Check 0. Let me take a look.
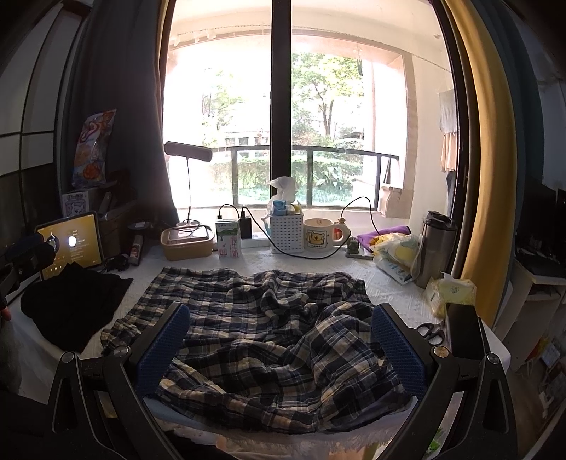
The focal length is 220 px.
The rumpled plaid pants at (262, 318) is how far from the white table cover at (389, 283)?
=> 11.8 inches
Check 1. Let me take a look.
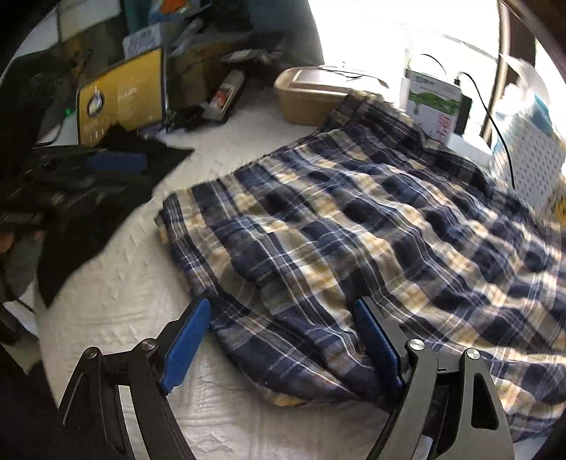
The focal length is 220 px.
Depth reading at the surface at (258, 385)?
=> 3.5 inches
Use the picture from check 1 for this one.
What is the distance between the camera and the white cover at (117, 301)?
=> 5.0 inches
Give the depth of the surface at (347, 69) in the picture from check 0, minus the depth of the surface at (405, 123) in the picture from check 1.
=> 57.8 inches
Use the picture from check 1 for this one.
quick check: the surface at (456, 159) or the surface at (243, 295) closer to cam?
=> the surface at (243, 295)
